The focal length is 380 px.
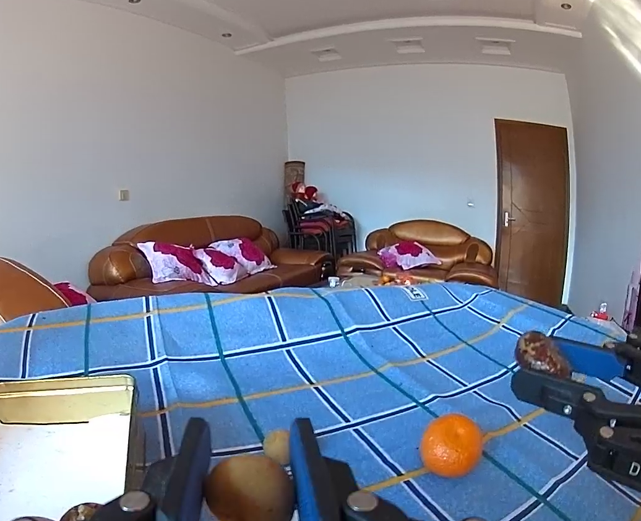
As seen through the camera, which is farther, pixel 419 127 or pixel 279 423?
pixel 419 127

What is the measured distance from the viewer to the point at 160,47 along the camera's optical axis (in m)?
2.880

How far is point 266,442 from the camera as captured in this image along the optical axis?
247mm

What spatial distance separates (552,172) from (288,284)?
3.268 m

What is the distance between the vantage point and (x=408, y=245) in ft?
11.953

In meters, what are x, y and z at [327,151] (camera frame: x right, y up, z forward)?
(0.125, 1.369, 4.646)

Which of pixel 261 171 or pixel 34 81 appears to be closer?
pixel 34 81

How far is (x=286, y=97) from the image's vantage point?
4.761 m

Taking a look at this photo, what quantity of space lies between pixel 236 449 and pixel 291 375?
13.6cm

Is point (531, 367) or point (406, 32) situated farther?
point (406, 32)

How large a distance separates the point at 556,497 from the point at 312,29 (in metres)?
4.248

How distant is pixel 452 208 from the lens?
4.125 m

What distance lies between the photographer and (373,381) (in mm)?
382

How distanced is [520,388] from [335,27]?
4.110m

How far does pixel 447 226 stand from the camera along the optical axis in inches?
152.67

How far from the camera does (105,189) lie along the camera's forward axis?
8.267 ft

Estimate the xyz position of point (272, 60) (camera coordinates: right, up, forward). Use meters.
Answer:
(-0.457, 2.454, 4.138)

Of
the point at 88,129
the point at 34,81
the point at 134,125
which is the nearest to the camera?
the point at 34,81

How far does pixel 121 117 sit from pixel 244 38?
1745mm

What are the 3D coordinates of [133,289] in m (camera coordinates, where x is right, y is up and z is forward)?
(-1.173, -0.153, 2.178)

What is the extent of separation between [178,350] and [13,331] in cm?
21.6

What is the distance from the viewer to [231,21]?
312.7 cm

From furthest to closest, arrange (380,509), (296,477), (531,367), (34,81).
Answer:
1. (34,81)
2. (531,367)
3. (296,477)
4. (380,509)
